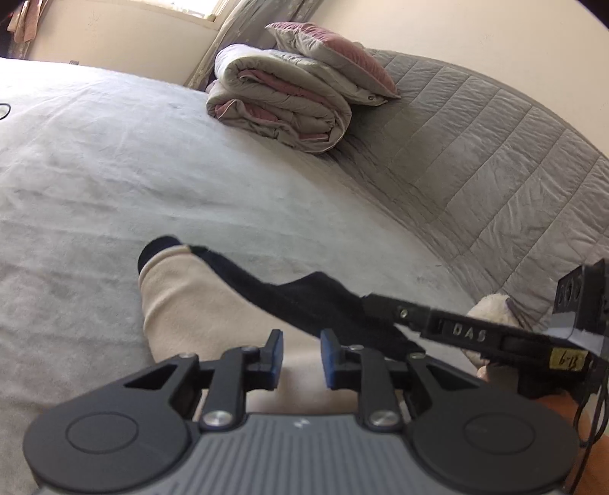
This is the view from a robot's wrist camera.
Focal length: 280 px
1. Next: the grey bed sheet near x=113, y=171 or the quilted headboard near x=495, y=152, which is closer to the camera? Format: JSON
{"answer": "grey bed sheet"}
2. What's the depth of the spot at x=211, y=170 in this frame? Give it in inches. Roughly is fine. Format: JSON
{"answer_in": 18}
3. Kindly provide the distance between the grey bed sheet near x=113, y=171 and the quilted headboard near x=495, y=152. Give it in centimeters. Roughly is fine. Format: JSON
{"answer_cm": 93}
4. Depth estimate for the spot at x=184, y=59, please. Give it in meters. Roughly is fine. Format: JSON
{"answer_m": 1.60}
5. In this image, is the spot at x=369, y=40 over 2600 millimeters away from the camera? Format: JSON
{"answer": false}
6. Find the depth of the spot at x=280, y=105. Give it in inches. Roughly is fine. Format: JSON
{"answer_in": 33}
